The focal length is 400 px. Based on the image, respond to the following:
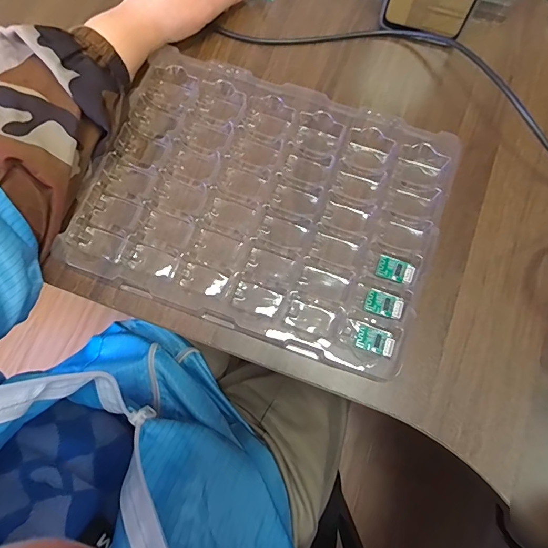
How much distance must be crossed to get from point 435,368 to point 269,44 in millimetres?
326

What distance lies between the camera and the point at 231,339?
0.318 meters

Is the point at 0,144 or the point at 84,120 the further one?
the point at 84,120

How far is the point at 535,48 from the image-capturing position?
377 mm

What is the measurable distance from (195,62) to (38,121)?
14.1cm

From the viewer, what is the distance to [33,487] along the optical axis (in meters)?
0.208

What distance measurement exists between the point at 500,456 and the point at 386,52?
357 mm

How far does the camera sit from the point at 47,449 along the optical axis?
24.4cm

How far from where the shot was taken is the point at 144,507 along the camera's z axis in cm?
21.9

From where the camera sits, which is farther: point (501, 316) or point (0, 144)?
point (501, 316)

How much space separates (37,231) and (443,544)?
43.15 inches

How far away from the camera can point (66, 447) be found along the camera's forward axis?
10.08 inches

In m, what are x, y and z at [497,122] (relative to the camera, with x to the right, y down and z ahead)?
(0.198, -0.134, 0.356)

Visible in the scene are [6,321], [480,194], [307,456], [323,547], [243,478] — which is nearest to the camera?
[6,321]

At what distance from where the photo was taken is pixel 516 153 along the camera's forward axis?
0.351 meters

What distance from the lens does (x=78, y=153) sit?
12.81 inches

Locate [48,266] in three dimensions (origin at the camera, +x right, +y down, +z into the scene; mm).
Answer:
(-183, -6, 327)

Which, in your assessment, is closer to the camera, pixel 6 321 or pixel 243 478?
pixel 6 321

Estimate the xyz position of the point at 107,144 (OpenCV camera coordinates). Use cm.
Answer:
(-13.4, -10.4, 32.3)

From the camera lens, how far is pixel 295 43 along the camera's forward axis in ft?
1.249

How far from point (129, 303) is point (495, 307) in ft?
0.956

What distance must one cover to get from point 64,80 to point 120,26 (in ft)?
0.261

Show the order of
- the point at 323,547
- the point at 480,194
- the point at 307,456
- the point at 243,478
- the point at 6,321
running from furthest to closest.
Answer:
the point at 323,547 → the point at 307,456 → the point at 480,194 → the point at 243,478 → the point at 6,321
